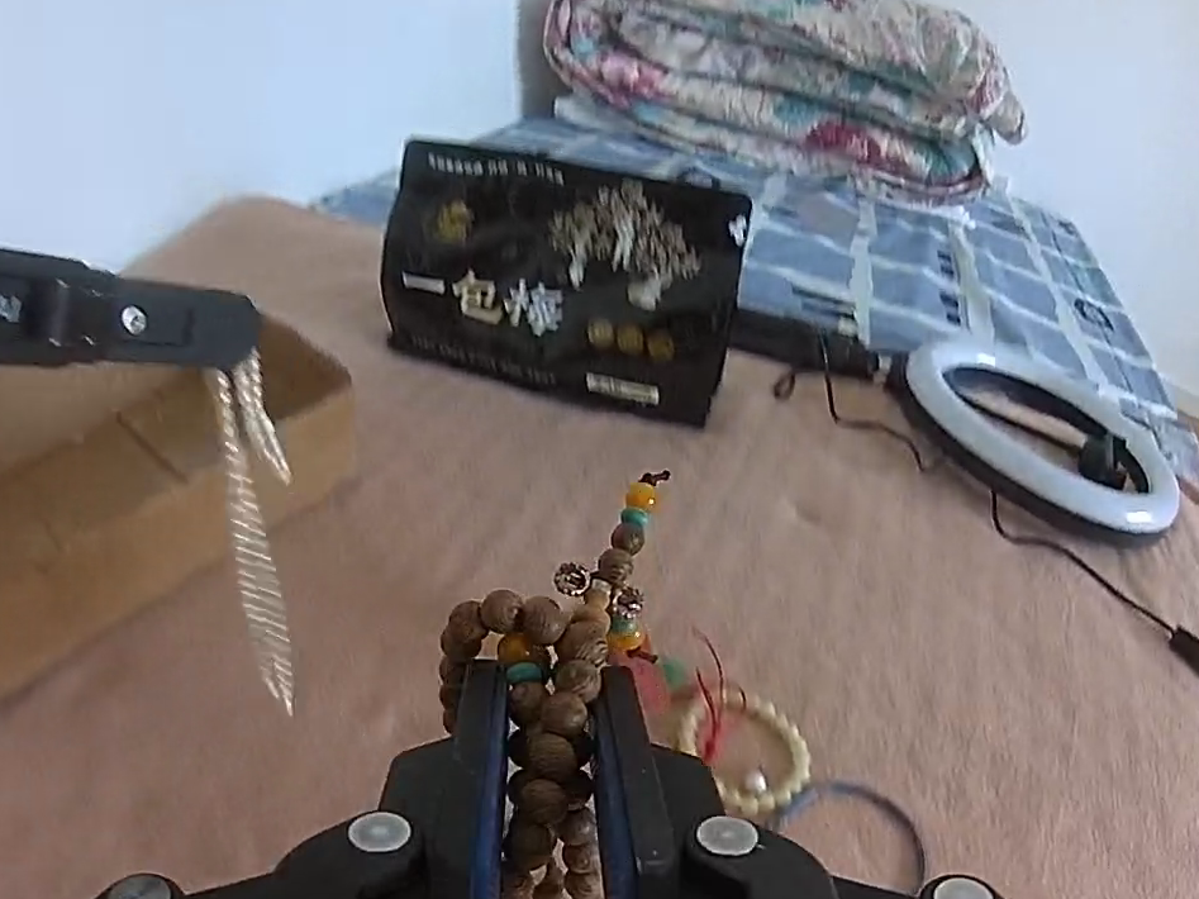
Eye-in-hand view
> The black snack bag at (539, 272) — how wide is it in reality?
148 millimeters.
